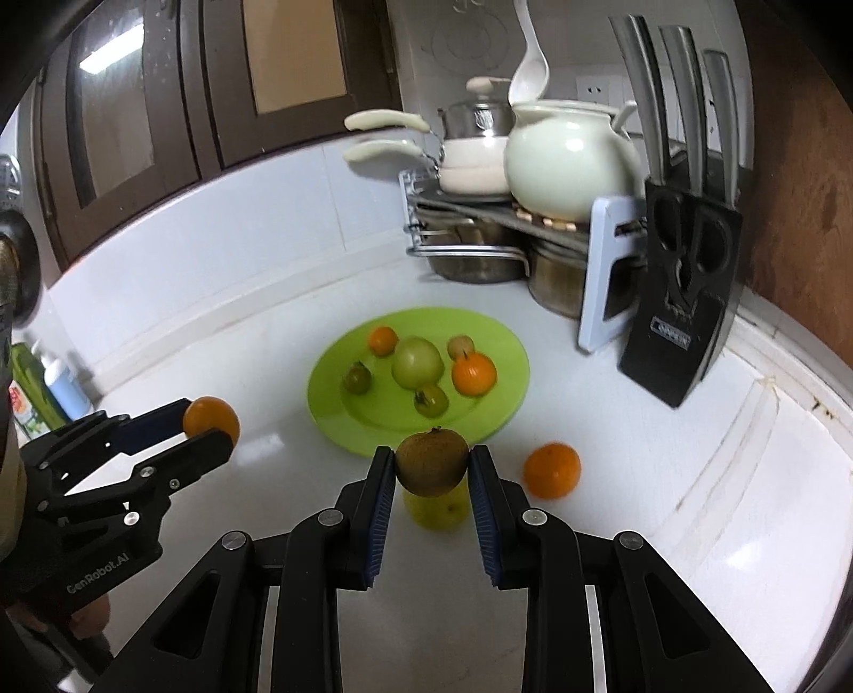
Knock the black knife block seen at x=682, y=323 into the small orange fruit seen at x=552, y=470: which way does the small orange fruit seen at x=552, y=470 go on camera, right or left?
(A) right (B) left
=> (B)
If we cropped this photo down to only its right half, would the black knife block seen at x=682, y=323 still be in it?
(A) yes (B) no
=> (A)
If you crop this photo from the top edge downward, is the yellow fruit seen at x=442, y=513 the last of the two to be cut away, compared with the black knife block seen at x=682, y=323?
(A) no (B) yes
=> (B)
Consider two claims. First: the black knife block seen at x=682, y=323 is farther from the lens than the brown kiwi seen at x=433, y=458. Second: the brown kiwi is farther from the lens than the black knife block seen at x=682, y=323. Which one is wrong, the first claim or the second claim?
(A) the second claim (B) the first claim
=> (A)
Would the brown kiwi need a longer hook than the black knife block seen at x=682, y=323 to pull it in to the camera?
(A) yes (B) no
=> (B)
